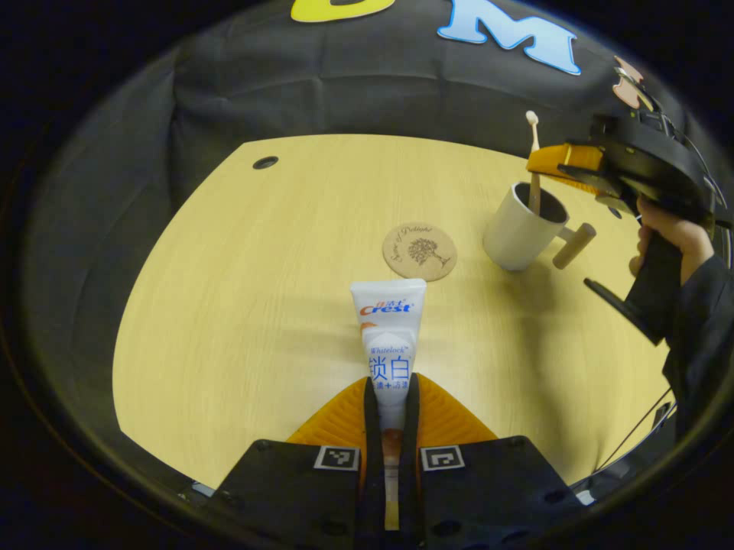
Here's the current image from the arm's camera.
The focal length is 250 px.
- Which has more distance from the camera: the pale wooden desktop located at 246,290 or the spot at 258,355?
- The pale wooden desktop located at 246,290 sits farther back.
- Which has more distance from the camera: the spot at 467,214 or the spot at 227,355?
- The spot at 467,214 sits farther back.
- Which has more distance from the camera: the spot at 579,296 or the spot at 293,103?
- The spot at 293,103 sits farther back.
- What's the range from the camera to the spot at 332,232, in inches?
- It's roughly 13.9 inches from the lens.
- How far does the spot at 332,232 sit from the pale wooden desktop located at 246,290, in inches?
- I get 6.1 inches.
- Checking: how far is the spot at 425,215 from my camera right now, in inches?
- 14.7 inches.
